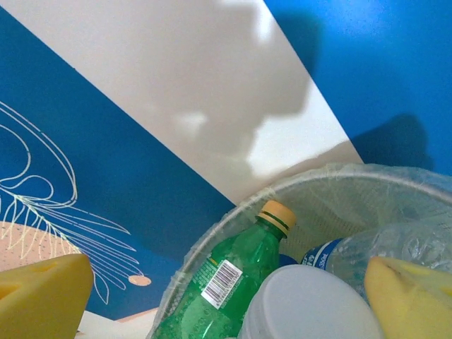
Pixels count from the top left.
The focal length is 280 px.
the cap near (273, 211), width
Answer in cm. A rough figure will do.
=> 2
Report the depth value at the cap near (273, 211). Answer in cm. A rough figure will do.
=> 24
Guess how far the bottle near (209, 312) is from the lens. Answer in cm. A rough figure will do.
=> 19
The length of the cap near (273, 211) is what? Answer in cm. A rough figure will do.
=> 3
